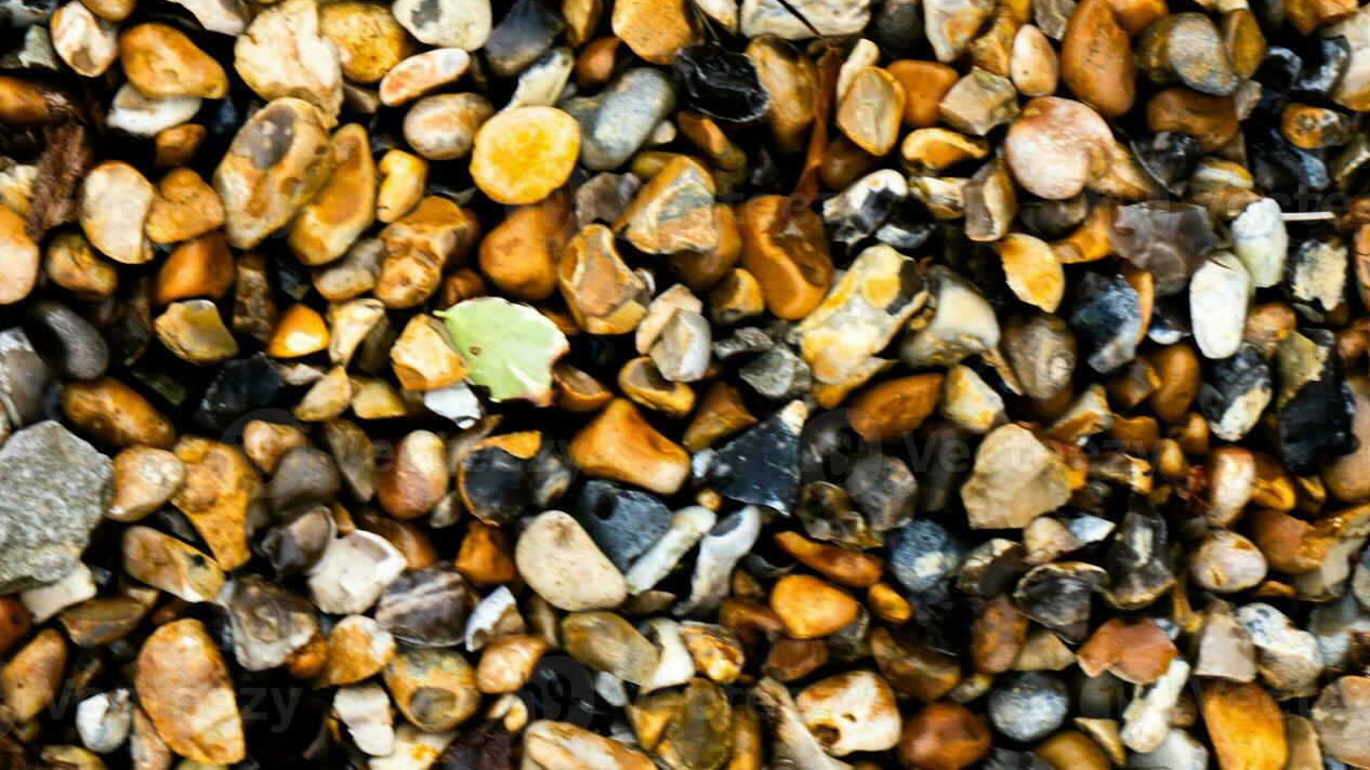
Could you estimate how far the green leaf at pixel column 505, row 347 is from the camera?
42.7 cm
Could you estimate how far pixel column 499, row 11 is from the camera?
44.0 cm
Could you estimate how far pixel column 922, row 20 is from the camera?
44.2 cm
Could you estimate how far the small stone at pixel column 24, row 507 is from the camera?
41.0 cm
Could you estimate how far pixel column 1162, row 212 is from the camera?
43.1 cm
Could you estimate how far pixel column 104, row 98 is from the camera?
43.0 cm
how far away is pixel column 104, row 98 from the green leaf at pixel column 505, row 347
8.3 cm
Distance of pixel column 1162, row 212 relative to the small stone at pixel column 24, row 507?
20.4 cm
